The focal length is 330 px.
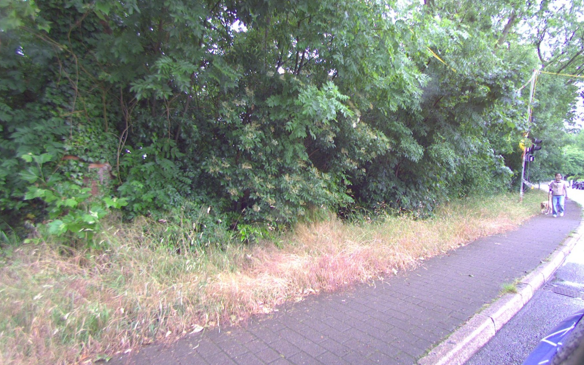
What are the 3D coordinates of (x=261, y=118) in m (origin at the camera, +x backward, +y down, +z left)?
(-4.86, -0.92, 0.45)

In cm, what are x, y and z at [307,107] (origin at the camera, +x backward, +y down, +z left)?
(-374, -82, -18)

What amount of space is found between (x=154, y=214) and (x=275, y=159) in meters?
1.85

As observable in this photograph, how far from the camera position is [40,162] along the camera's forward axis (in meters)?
3.60

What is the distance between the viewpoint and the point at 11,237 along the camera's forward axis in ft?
11.7

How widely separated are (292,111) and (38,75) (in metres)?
3.03

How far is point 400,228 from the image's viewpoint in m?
6.15

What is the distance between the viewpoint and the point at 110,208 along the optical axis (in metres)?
3.93

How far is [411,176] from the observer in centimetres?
1010

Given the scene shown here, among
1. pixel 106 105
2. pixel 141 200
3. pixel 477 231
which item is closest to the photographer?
pixel 106 105

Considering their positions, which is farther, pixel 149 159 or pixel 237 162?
pixel 237 162

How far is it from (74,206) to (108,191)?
2.73ft

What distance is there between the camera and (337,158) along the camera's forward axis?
607cm

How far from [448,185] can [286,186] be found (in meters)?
7.63

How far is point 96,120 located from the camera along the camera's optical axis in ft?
13.1

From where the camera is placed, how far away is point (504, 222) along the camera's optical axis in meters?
9.25

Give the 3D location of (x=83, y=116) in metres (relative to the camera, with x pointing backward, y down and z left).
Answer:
(-3.87, -0.75, 2.48)

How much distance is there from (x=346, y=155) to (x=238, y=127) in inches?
110

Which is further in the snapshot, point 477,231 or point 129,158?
point 477,231

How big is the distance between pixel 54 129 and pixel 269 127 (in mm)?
2550

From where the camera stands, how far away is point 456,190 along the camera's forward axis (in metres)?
11.1

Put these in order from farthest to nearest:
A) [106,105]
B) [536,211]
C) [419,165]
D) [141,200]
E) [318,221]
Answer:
[536,211], [419,165], [318,221], [141,200], [106,105]

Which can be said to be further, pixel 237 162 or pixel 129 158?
pixel 237 162
